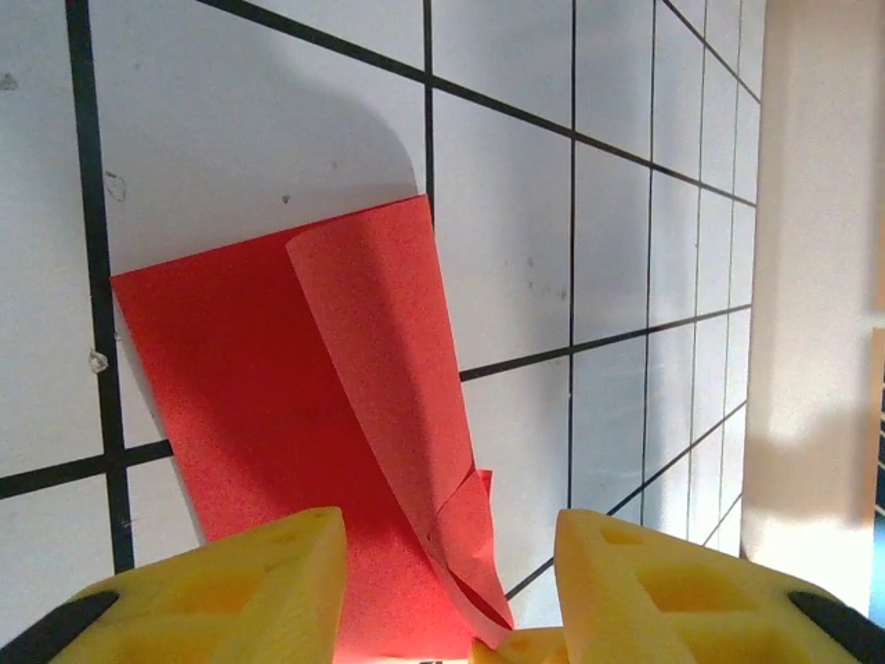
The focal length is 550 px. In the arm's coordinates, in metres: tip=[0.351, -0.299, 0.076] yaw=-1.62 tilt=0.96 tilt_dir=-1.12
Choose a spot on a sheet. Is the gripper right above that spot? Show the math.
Sheet: pixel (235, 401)
Going straight down, the gripper lands at: (242, 464)
Gap right in the image ≈ -0.002 m
Gap up in the image ≈ 0.016 m
Image right, in the arm's axes = (cos(yaw), sin(yaw)) = (cos(-1.62), sin(-1.62)) = (-0.049, -0.999)
Image up, in the arm's axes = (-sin(yaw), cos(yaw)) = (0.999, -0.049)
Move = gap right × image right + gap up × image up = -0.002 × (-0.049, -0.999) + 0.016 × (0.999, -0.049) = (0.016, 0.001) m
New position = tip + move = (0.351, -0.299) + (0.016, 0.001) = (0.367, -0.298) m
Length of the move = √(0.016² + 0.001²) = 0.016 m
Lined up (within 0.02 m)? 0.016 < 0.02, so yes
